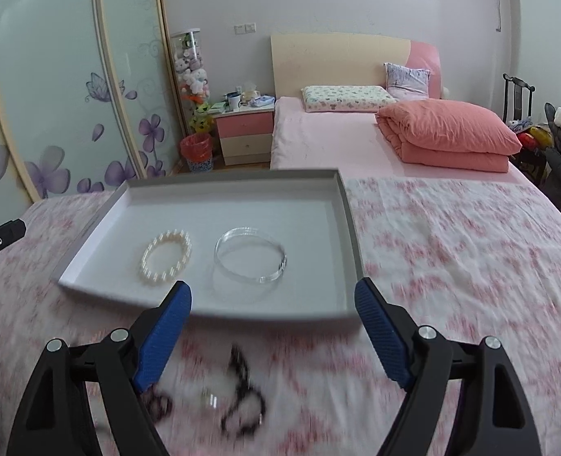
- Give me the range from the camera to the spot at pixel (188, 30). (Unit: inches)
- Somewhere near 55.8 inches.
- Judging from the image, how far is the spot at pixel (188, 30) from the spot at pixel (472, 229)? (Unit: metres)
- Looks like 2.150 metres.
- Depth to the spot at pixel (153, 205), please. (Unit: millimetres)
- I'd estimate 341 millimetres.
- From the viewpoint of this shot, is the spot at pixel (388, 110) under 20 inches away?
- no
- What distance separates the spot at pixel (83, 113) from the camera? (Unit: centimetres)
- I'd say 90.4 centimetres.
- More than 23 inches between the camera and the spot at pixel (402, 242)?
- no
